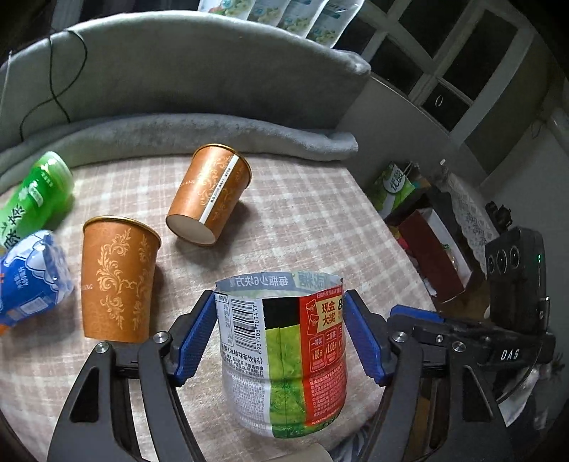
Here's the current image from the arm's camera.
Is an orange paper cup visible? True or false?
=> True.
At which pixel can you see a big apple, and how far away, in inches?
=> No big apple in this image.
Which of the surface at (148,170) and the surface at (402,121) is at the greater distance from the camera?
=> surface at (402,121)
